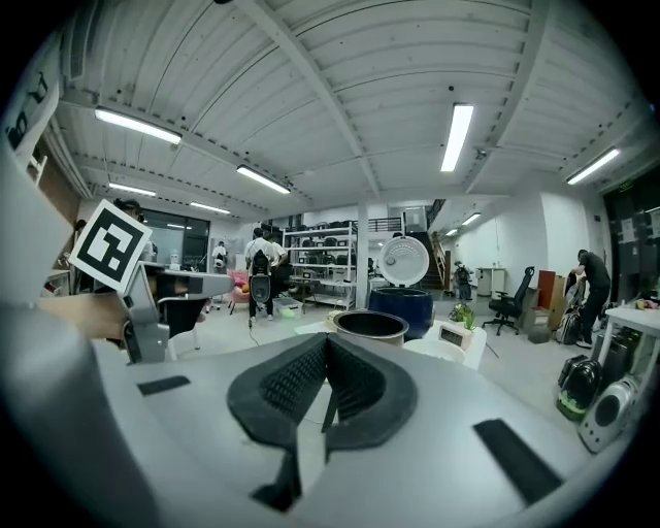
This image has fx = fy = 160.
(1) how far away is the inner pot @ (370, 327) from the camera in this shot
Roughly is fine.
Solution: The depth is 0.49m.
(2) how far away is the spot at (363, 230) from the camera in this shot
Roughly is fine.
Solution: The depth is 3.61m.
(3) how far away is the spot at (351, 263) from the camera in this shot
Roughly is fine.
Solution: The depth is 3.31m.
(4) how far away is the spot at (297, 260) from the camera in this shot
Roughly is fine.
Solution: The depth is 4.35m.
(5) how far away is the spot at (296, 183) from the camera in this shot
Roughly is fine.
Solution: The depth is 3.31m.
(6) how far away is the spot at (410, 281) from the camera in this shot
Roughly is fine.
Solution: The depth is 0.75m.
